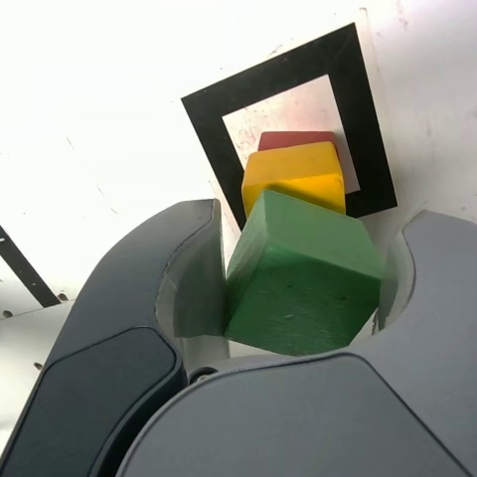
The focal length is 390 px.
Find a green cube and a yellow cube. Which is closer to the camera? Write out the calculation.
Green cube: pixel (301, 273), depth ≈ 11.0 cm
Yellow cube: pixel (293, 177), depth ≈ 15.2 cm
Comparison: 11.0 < 15.2
Closer to the camera: green cube
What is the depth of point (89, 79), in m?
0.22
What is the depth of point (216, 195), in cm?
24.9
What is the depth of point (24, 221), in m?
0.28
